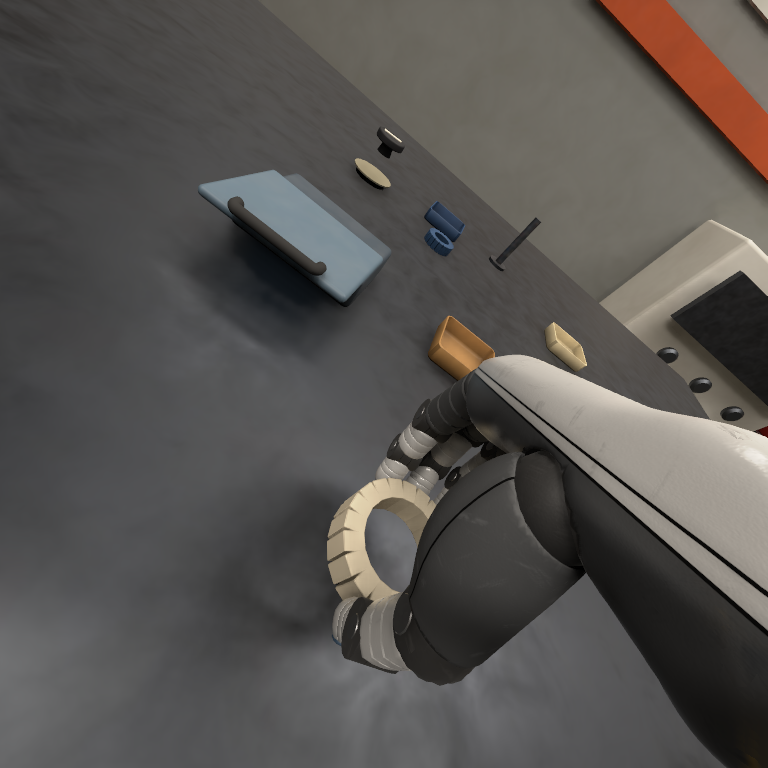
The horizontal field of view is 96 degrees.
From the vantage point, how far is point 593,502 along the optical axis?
3.05 inches

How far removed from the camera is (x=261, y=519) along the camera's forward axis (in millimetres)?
248

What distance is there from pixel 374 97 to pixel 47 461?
378.4 centimetres

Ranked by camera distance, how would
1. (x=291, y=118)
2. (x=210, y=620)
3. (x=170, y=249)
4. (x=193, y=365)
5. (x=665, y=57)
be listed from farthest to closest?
(x=665, y=57) → (x=291, y=118) → (x=170, y=249) → (x=193, y=365) → (x=210, y=620)

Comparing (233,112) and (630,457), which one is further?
(233,112)

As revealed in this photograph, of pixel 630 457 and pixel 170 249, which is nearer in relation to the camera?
pixel 630 457

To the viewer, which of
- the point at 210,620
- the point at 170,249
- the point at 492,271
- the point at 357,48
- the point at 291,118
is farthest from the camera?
the point at 357,48

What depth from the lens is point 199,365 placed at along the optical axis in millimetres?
291

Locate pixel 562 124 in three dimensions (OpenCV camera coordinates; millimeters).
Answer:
(1428, -2076, 2737)

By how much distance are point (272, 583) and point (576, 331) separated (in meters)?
1.078

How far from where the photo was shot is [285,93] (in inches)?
32.45

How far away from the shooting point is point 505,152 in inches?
116.08

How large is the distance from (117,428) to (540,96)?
3.631 meters

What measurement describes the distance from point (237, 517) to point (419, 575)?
175 millimetres

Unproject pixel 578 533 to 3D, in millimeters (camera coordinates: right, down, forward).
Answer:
(46, 35, 81)

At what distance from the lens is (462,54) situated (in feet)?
8.765

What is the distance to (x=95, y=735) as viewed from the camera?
15.7cm

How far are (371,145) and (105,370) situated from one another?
100.2 centimetres

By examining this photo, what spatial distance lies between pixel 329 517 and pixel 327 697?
10.8 centimetres

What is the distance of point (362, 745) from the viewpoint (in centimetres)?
20.7

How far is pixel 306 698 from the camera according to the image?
8.07 inches

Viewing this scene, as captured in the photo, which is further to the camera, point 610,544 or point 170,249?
point 170,249

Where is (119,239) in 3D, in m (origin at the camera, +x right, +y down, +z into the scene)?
(-0.248, -0.135, 0.321)
